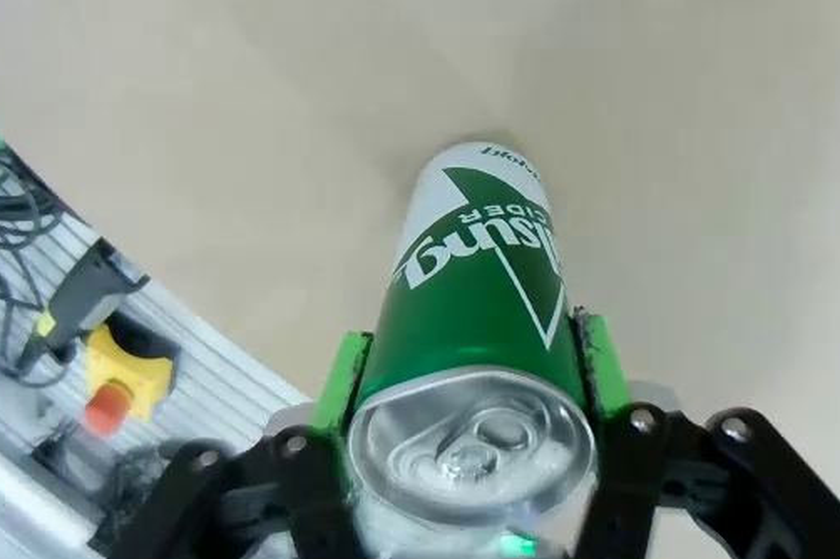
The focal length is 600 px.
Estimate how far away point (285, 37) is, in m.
0.23
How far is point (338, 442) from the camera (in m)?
0.10
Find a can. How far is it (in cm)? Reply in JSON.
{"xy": [471, 432], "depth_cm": 10.8}
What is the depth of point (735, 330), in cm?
27.4
